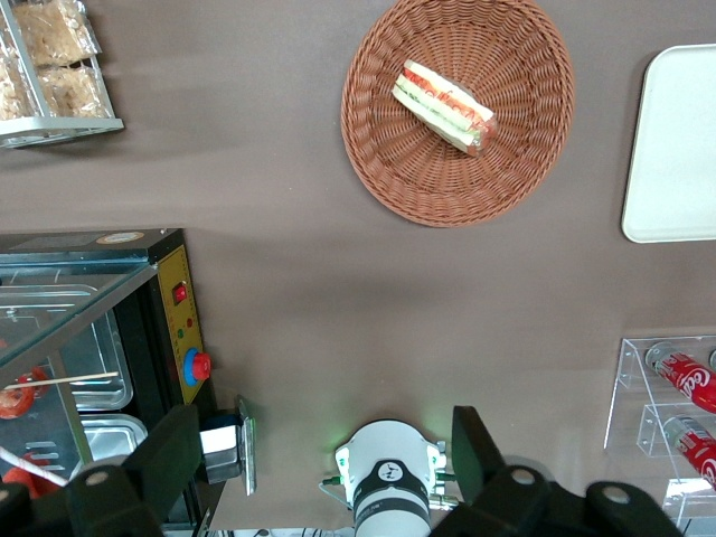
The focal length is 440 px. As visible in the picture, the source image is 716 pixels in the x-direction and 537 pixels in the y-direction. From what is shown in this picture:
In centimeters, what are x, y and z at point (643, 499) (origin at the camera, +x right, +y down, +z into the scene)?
(6.2, 4.9, 9.5)

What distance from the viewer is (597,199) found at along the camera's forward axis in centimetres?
63.8

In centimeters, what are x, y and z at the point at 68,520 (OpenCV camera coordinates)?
(-6.3, 5.3, 9.3)

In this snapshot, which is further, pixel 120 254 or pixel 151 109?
pixel 151 109

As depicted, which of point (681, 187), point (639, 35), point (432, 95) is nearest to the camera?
point (432, 95)

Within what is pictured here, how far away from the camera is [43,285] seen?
21.31 inches

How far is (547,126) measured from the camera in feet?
1.868

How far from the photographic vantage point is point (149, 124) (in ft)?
2.007

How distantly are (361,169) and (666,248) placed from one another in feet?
1.594

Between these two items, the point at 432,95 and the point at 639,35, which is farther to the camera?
the point at 639,35

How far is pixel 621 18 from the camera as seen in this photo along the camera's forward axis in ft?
1.834

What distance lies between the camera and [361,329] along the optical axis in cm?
71.7

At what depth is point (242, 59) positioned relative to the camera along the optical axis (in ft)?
1.909

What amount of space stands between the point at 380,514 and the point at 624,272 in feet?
1.695

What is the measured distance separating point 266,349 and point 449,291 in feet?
1.044

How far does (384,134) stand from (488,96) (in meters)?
0.147

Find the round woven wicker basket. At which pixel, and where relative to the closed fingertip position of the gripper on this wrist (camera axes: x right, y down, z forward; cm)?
(386, 168), offset (4.8, -20.1, 44.6)

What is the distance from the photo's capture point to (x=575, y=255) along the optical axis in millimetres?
668
